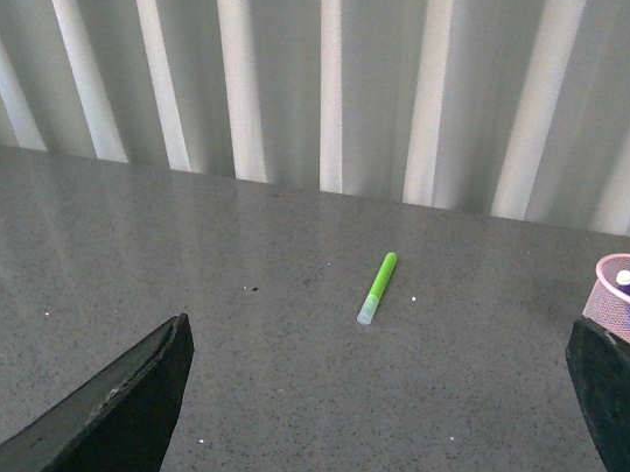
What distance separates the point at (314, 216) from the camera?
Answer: Looks like 28.1in.
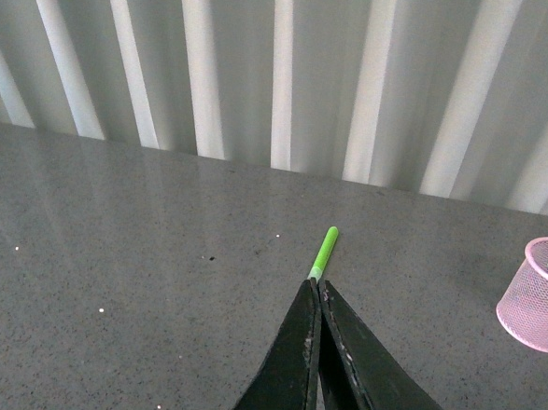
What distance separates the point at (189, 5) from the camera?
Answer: Looks like 23.1in.
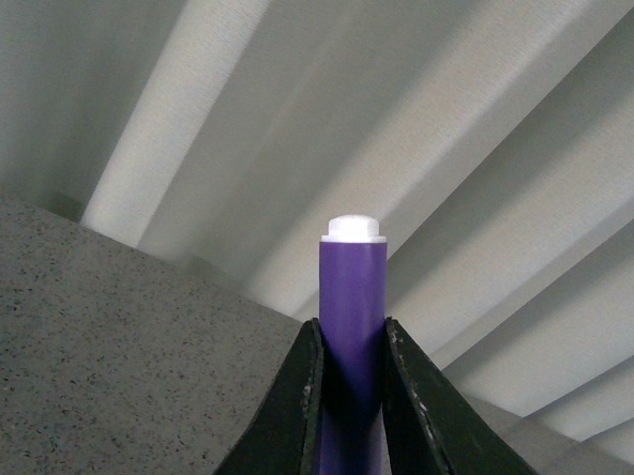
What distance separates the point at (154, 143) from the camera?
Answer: Looks like 11.3in.
